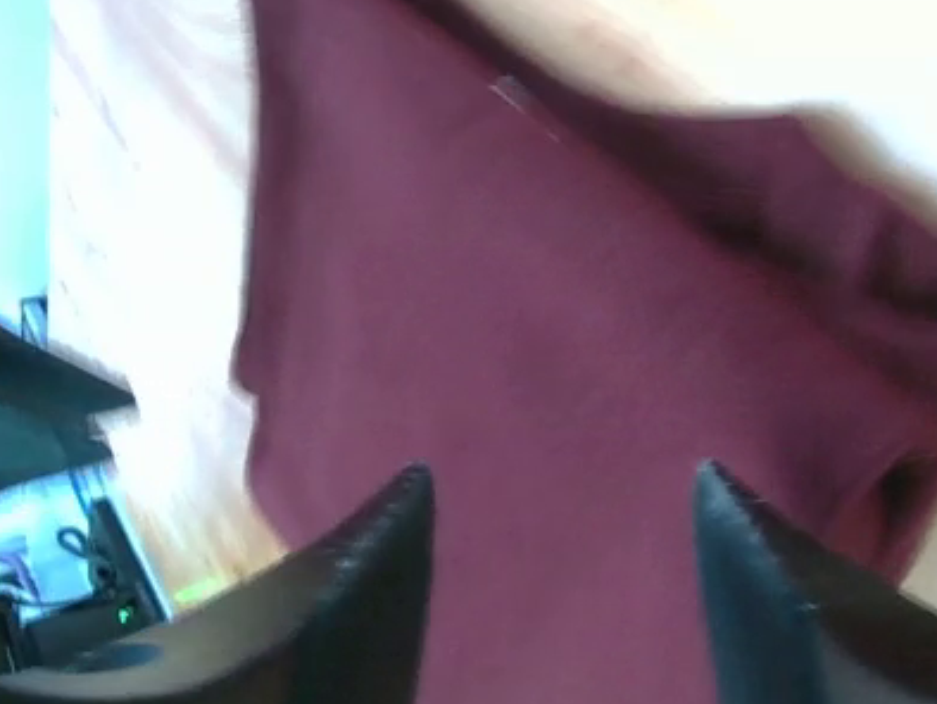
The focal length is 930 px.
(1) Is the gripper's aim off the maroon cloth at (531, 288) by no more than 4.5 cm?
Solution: Yep
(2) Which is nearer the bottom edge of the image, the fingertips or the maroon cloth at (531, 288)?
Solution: The fingertips
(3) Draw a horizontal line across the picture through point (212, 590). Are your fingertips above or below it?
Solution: Above
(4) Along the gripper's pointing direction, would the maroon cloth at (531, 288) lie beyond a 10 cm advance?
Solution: Nope
